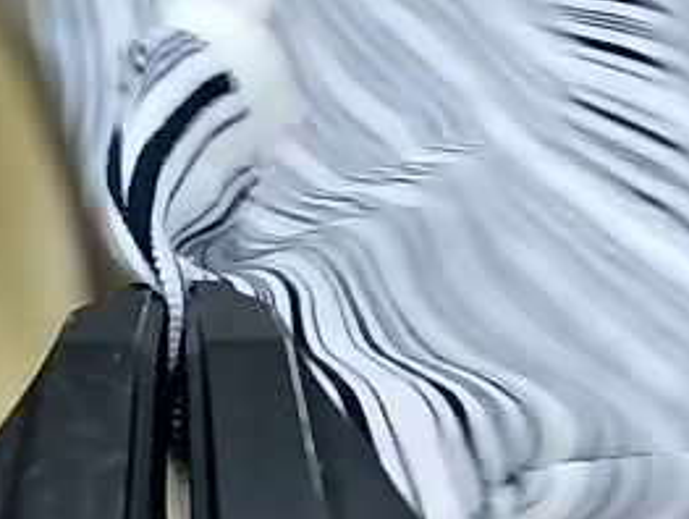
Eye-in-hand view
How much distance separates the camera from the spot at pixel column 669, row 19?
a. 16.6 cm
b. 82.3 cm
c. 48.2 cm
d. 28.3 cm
d
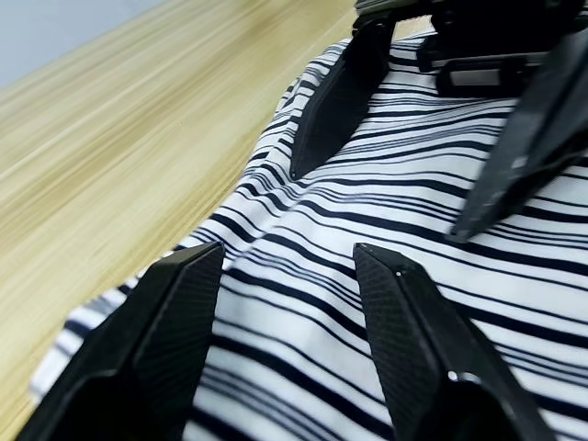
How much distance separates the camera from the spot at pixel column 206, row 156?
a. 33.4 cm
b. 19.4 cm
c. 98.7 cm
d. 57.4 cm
b
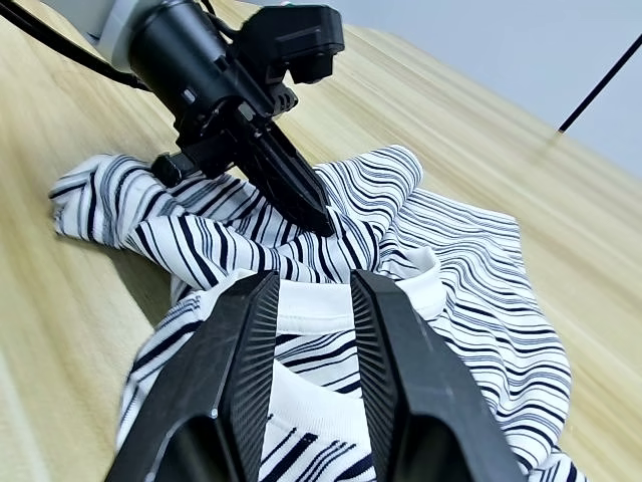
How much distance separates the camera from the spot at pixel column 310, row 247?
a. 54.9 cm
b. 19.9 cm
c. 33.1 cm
b
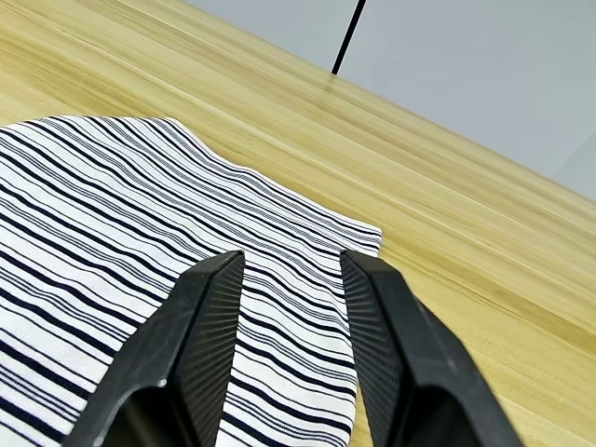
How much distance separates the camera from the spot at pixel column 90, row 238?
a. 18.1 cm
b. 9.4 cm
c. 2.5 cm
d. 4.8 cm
a
